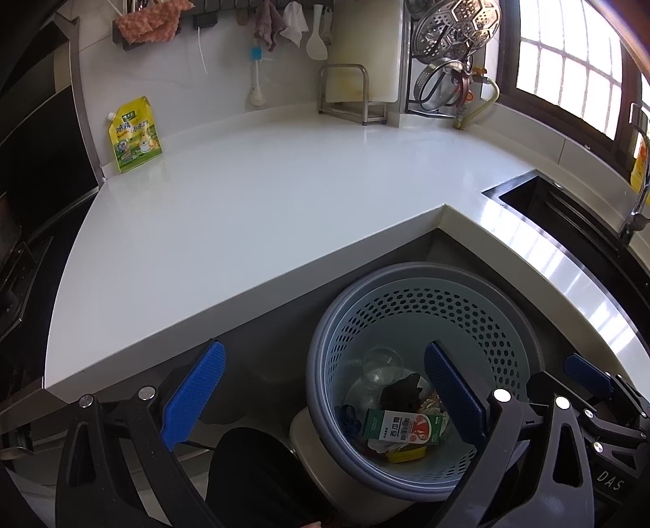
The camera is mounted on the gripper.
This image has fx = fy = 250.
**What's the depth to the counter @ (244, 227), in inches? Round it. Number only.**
9

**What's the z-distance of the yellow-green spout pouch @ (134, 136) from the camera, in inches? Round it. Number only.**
16

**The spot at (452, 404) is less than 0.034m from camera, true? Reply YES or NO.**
NO

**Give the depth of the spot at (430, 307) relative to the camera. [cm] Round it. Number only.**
33

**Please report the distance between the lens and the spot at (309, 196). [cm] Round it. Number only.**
28

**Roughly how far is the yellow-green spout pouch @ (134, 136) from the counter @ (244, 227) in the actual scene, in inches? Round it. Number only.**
21

